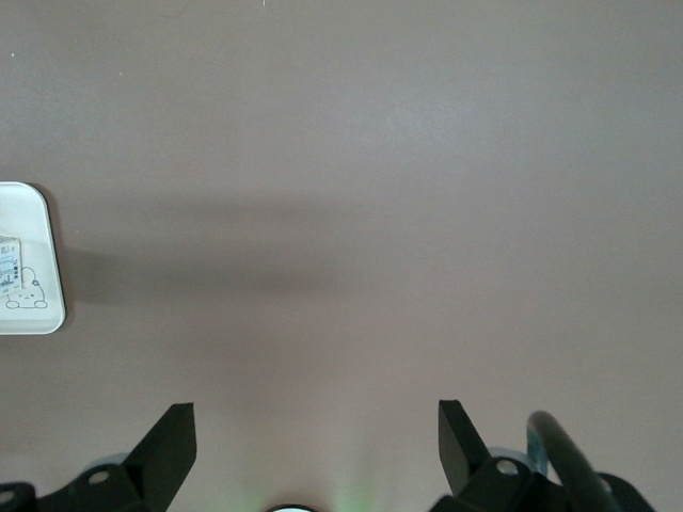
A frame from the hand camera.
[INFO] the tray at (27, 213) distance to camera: 22.1 inches
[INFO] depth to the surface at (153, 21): 20.0 inches
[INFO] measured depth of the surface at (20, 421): 25.5 inches
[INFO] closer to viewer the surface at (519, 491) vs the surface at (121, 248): The surface at (519, 491)
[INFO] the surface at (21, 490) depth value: 3.8 inches
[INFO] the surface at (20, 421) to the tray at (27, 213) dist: 13.4 inches
